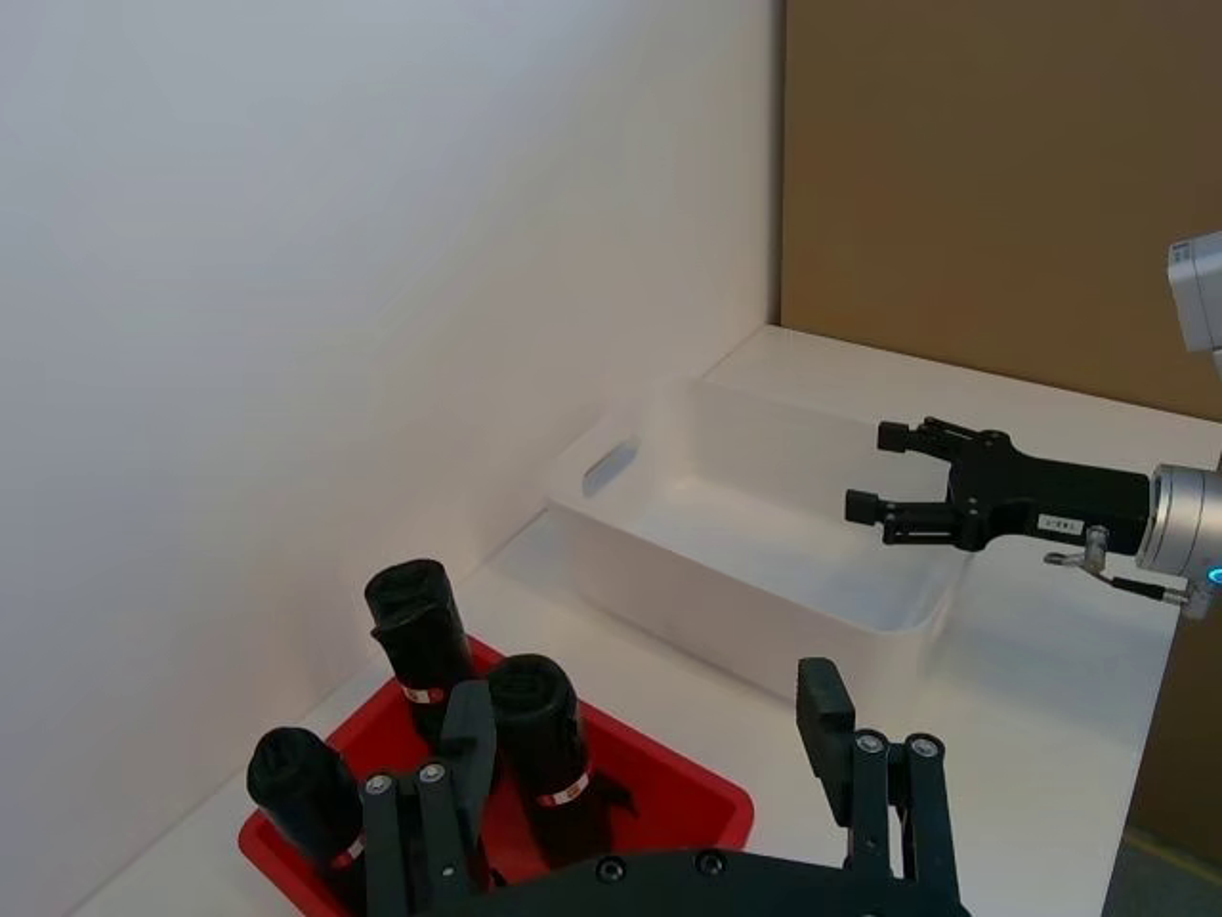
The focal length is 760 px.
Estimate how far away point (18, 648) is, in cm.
39.1
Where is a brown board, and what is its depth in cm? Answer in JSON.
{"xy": [999, 163], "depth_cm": 73.5}
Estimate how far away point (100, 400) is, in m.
0.391
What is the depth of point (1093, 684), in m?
0.517
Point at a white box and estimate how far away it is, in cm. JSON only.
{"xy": [697, 505], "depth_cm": 69.9}
